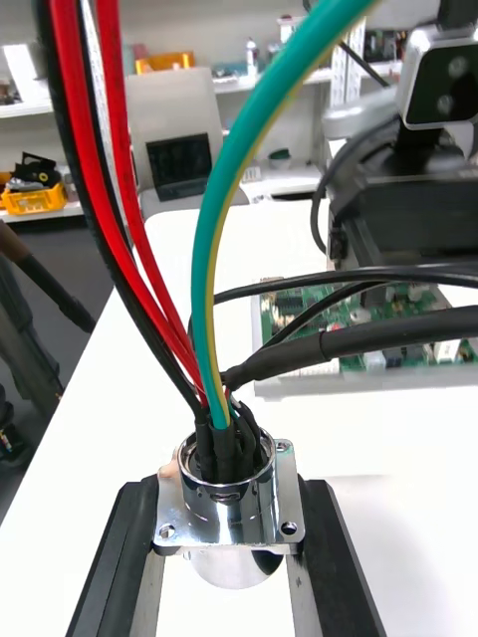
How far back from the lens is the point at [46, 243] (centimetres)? 252.6 centimetres.
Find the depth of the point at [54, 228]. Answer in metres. 2.717 metres.
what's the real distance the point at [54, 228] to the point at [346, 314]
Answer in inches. 109.6 inches.
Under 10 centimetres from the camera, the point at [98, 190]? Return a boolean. True
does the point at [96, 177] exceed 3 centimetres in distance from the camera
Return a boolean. True
